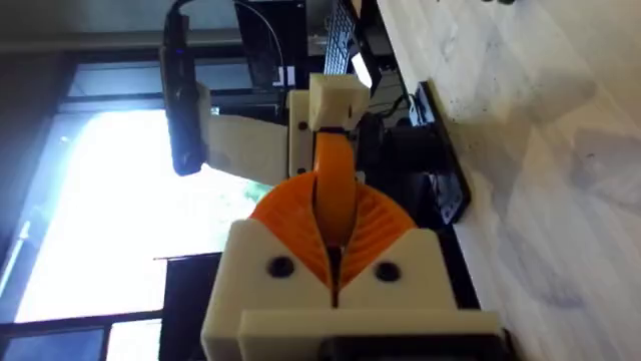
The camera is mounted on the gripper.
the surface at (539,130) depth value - 29.0 centimetres
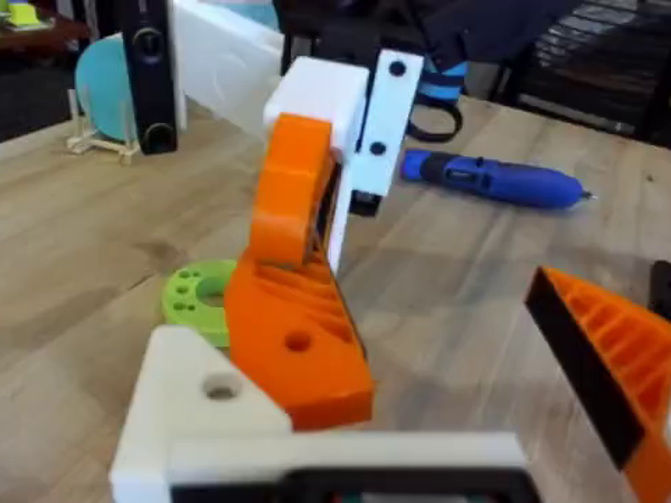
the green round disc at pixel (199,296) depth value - 39.8 centimetres
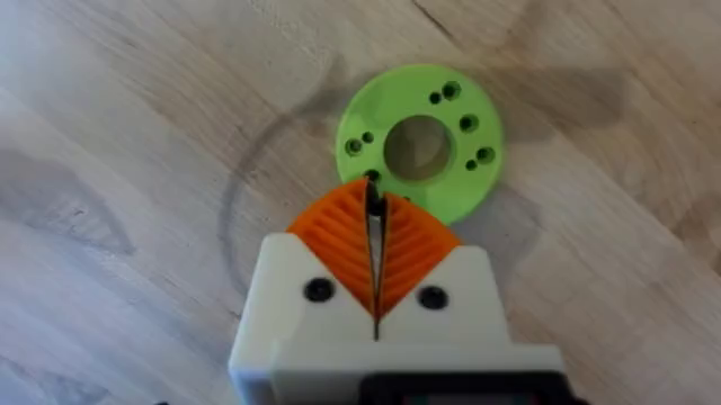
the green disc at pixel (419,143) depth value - 23.1 centimetres
